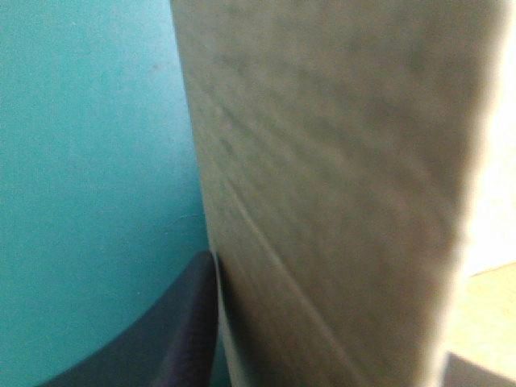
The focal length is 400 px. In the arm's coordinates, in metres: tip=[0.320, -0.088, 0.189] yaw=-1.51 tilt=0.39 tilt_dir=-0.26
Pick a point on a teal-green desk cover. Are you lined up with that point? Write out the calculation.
Teal-green desk cover: pixel (102, 218)
Where the gripper would land: (234, 229)
Offset right in the image ≈ -0.073 m
Offset up in the image ≈ 0.009 m
Image right, in the arm's axes = (cos(yaw), sin(yaw)) = (cos(-1.51), sin(-1.51)) = (0.061, -0.998)
Image up, in the arm's axes = (-sin(yaw), cos(yaw)) = (0.998, 0.061)
Move = offset right · image right + offset up · image up = -0.073 · (0.061, -0.998) + 0.009 · (0.998, 0.061) = (0.005, 0.073) m
New position = tip + move = (0.320, -0.088) + (0.005, 0.073) = (0.325, -0.015) m
Distance to move = √(0.005² + 0.073²) = 0.073 m
Lined up (within 0.02 m)? 0.073 ≥ 0.02, so no
